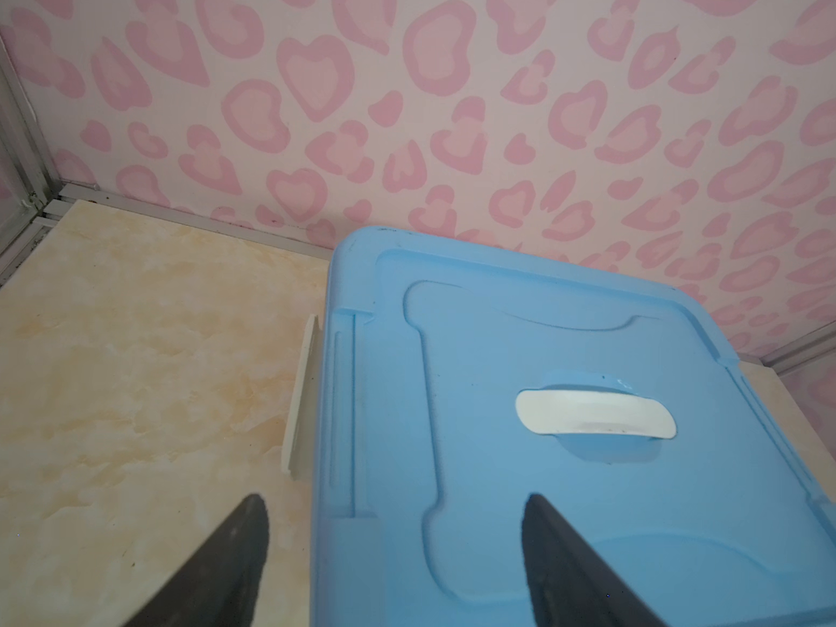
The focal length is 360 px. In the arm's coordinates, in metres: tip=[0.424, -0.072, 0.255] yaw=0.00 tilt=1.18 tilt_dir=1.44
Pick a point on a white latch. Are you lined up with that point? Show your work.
White latch: pixel (300, 394)
Going straight down, the gripper lands at: (337, 555)
Gap right in the image ≈ -0.021 m
Gap up in the image ≈ 0.075 m
Image right, in the arm's axes = (cos(yaw), sin(yaw)) = (cos(0.00), sin(0.00)) = (1.000, 0.000)
Image up, in the arm's axes = (-sin(yaw), cos(yaw)) = (0.000, 1.000)
Move = gap right × image right + gap up × image up = -0.021 × (1.000, 0.000) + 0.075 × (0.000, 1.000) = (-0.021, 0.075) m
Target = tip + move = (0.424, -0.072) + (-0.021, 0.075) = (0.403, 0.003) m
Length of the move = √((-0.021)² + 0.075²) = 0.078 m
Lined up (within 0.02 m)? 0.078 ≥ 0.02, so no
